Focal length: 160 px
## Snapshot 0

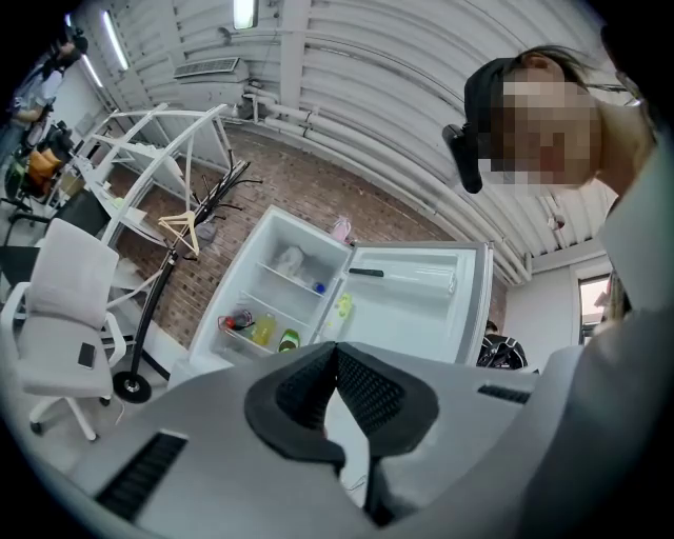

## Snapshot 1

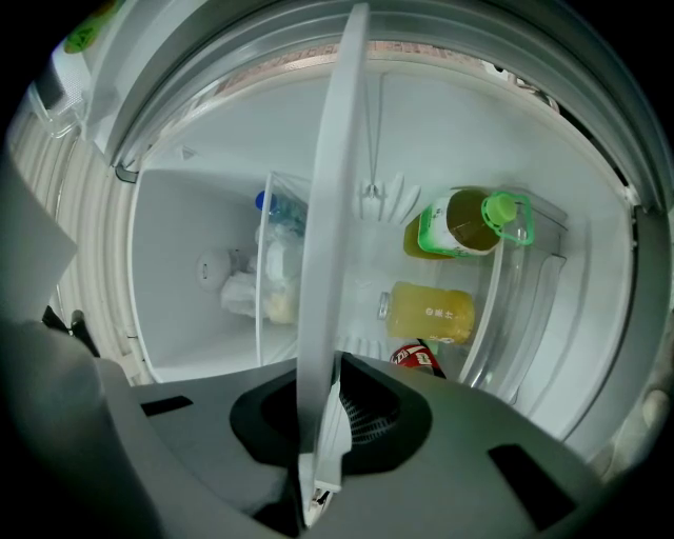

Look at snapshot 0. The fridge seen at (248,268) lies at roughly 747 millimeters from the camera.
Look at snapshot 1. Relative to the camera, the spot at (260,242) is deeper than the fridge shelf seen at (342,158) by 201 millimeters.
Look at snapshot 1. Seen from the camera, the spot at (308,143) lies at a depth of 166 millimeters.
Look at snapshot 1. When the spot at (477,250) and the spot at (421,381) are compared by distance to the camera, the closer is the spot at (421,381).
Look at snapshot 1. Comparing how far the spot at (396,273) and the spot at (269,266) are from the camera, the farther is the spot at (396,273).
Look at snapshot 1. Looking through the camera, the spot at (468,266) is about 377 millimeters away.
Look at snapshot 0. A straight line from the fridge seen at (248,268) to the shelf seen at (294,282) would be 265 millimeters long.
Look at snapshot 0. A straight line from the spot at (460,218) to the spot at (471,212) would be 140 millimeters long.
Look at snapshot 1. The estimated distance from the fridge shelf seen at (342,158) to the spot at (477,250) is 225 millimeters.
